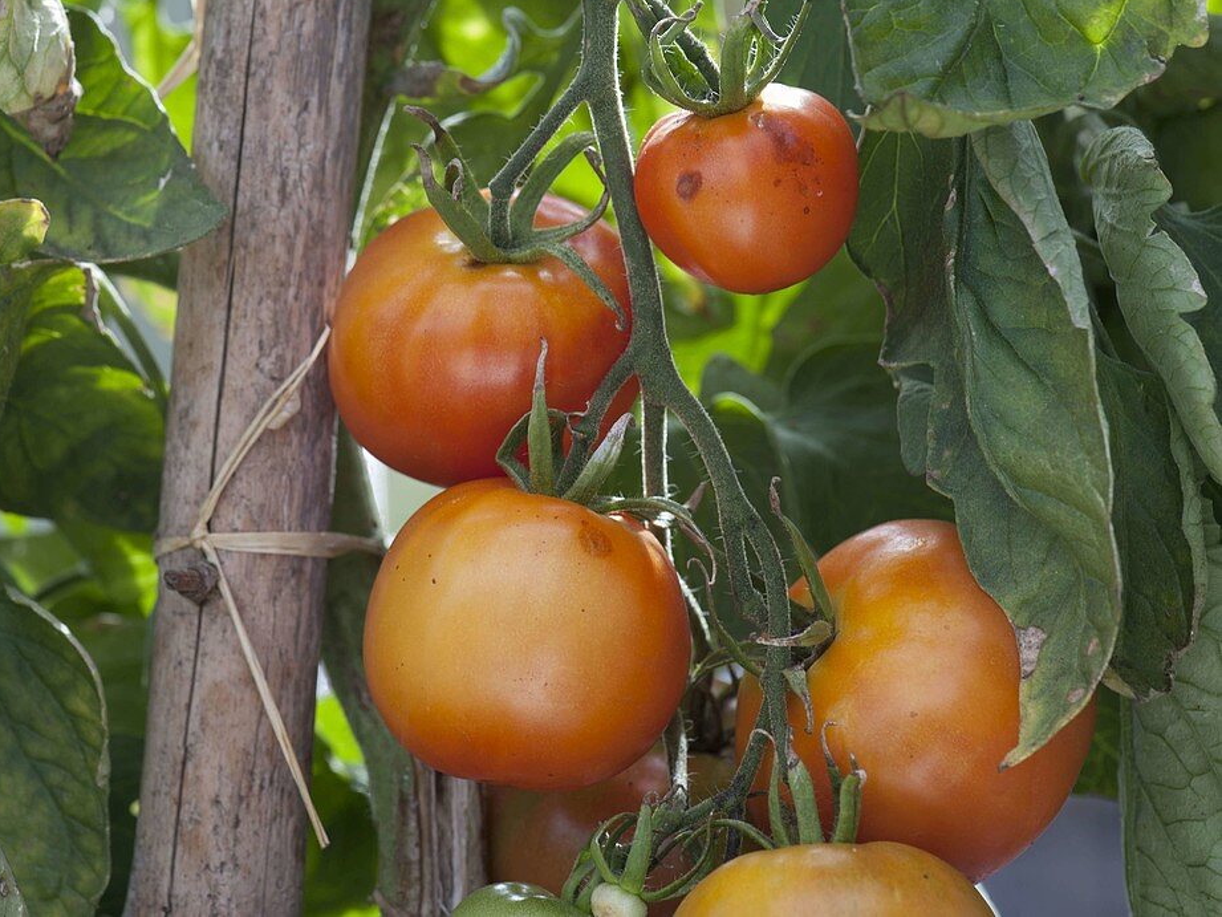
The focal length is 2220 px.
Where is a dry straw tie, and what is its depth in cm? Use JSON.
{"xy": [268, 543], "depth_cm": 58.2}
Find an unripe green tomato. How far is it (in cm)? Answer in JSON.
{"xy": [515, 903], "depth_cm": 46.1}
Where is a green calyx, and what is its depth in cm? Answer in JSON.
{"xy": [508, 211], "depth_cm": 52.1}
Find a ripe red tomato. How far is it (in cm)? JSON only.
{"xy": [926, 704], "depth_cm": 47.3}
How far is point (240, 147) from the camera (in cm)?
58.7
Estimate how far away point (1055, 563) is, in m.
0.462
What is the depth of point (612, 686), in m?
0.479
